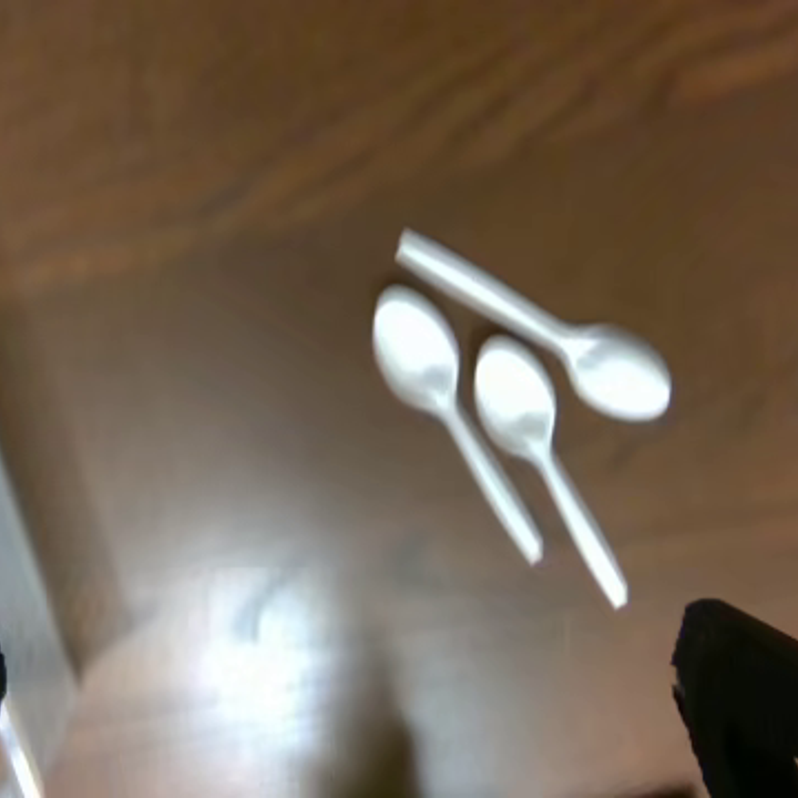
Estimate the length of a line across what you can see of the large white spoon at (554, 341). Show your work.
Physical size ≈ 15.4 cm
Edges: (413, 271), (668, 399)
Apparent size = √((668 - 413)² + (399 - 271)²) = 285 px
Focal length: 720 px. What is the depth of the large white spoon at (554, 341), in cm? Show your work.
Distance = focal length × physical size / apparent size = 720 × 15.4 / 285 = 38.9 cm
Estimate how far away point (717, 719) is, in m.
0.086
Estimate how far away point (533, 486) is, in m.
0.394
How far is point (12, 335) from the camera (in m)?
0.384
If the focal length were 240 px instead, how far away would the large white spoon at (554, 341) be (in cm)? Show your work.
Distance = focal length × physical size / apparent size = 240 × 15.4 / 285 = 13.0 cm
